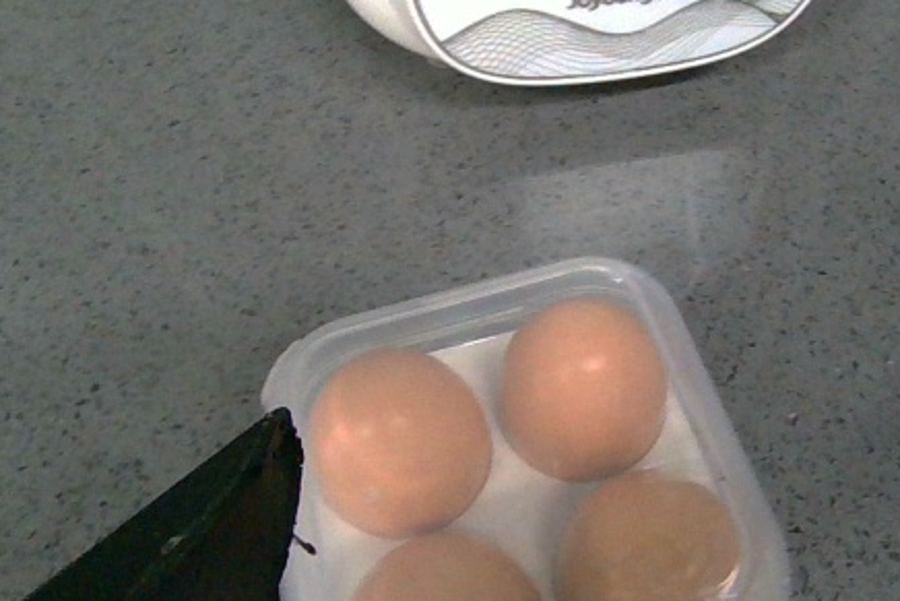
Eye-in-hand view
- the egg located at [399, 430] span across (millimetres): 37
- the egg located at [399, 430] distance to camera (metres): 0.173
